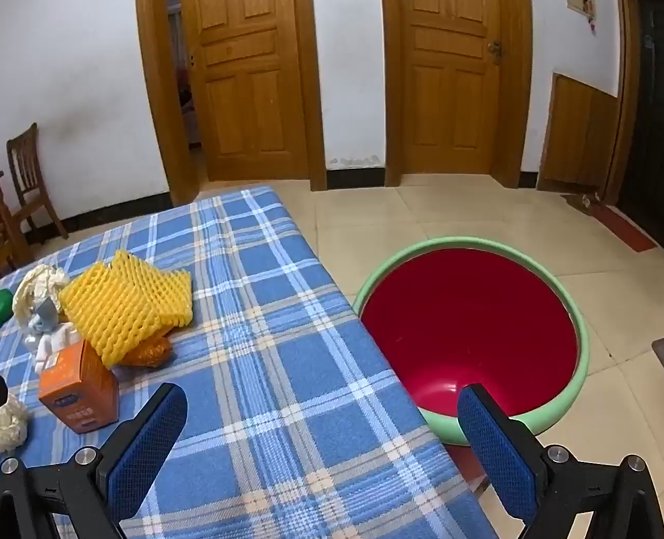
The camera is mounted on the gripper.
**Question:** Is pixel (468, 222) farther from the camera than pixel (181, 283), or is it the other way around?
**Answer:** pixel (468, 222)

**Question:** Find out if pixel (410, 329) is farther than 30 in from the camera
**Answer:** no

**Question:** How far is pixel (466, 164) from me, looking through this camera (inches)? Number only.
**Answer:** 82.9

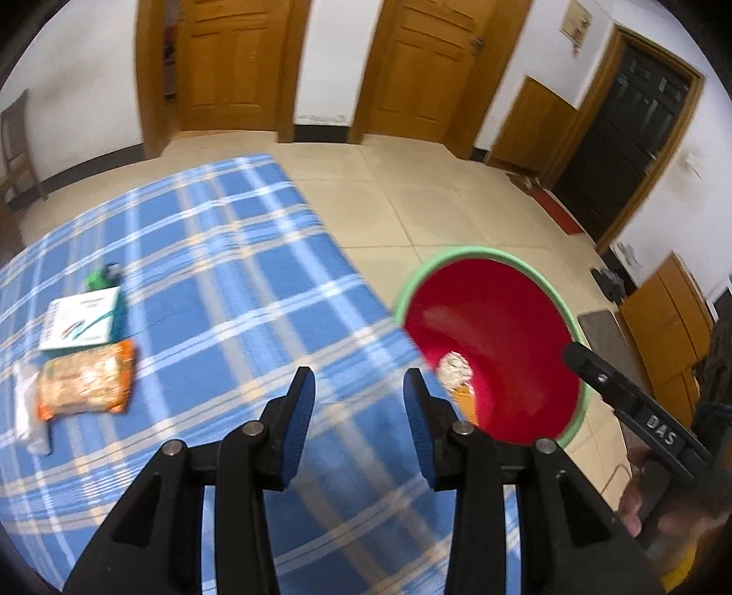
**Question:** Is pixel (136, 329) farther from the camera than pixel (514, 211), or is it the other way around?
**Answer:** pixel (514, 211)

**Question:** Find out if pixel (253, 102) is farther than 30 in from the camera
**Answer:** yes

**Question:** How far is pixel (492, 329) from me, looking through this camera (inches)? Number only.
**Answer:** 15.7

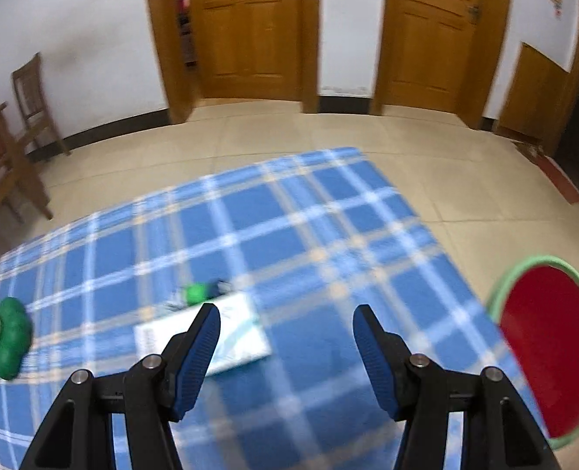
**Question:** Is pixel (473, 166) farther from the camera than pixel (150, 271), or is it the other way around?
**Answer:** pixel (473, 166)

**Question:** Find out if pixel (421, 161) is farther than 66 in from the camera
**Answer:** no

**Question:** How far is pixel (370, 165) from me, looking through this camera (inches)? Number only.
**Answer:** 12.3

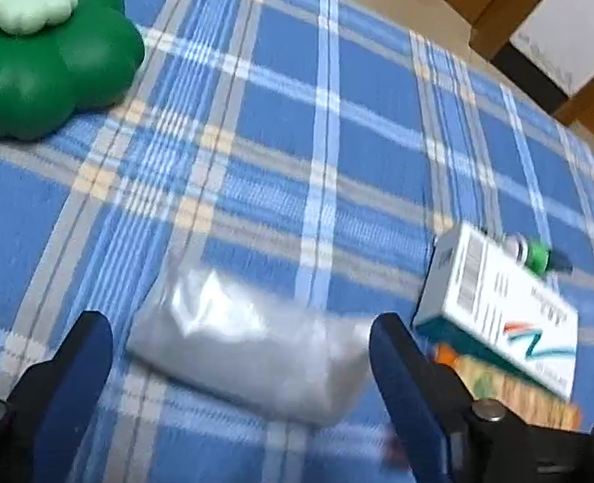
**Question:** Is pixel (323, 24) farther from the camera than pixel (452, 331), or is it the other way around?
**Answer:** pixel (323, 24)

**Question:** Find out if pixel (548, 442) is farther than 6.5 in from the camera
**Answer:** no

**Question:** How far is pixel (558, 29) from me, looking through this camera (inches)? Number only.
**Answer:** 54.2

